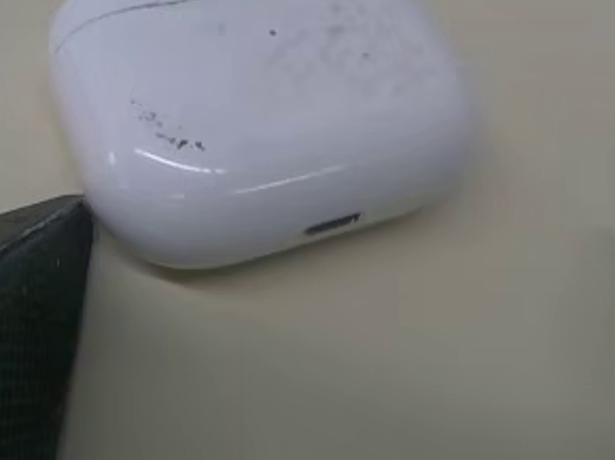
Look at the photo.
Q: Please tell me the depth of the earbud case near (261,98) as seen from the camera. I need it in mm. Return JSON.
A: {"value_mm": 97}
Q: I want to know how far the earbud case near (261,98) is from the surface at (62,425). I need it in mm. Return JSON.
A: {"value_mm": 43}
Q: What's the camera depth reading for the surface at (62,425)? I need it in mm. Return JSON.
A: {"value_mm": 94}
